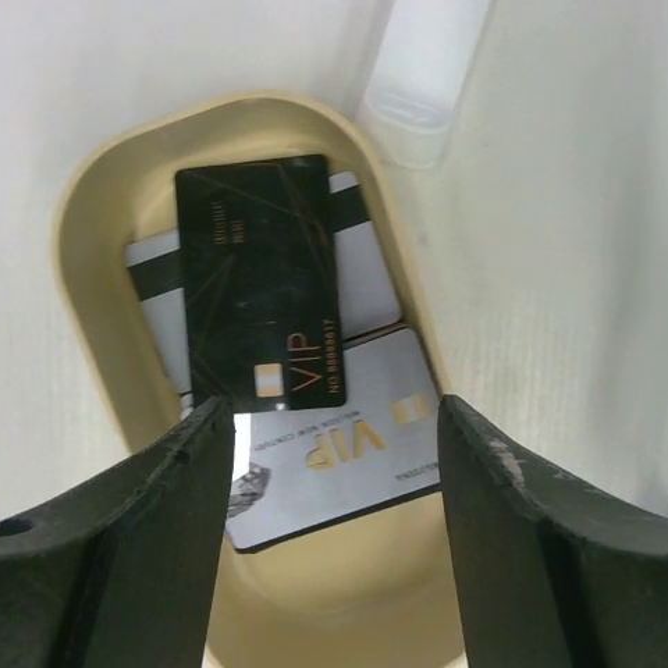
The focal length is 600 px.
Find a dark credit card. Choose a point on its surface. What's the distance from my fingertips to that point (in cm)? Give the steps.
Where the fingertips would meet: pixel (334, 411), depth ≈ 14.9 cm
Dark credit card: pixel (252, 205), depth ≈ 19.1 cm
Forward = object depth - fingertip depth = 19.1 - 14.9 = 4.2 cm
Right of the fingertips ≈ -2.6 cm
Down from the fingertips ≈ -6.0 cm
Distance = √(forward² + right² + down²) = √(4.2² + (-2.6)² + (-6.0)²) = 7.8 cm
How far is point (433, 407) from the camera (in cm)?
19.9
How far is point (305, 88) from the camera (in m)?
0.208
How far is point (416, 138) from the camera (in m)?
0.182
